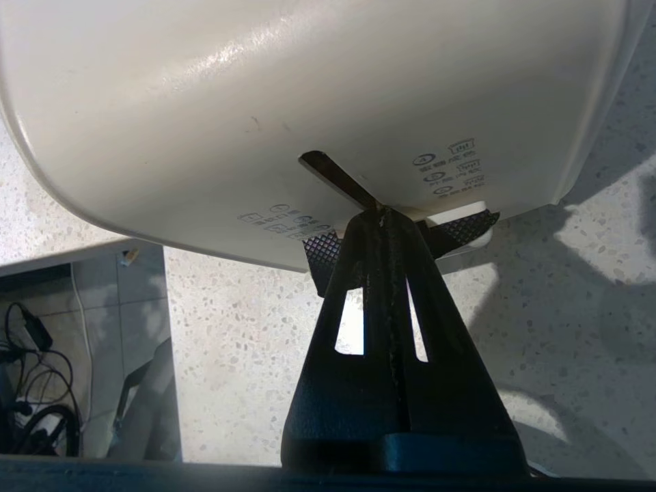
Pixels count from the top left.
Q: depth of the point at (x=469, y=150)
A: 3.8 in
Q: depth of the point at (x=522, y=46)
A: 2.7 in
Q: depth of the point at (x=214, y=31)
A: 2.9 in
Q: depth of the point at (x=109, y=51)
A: 3.2 in
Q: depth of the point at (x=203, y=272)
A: 10.7 in
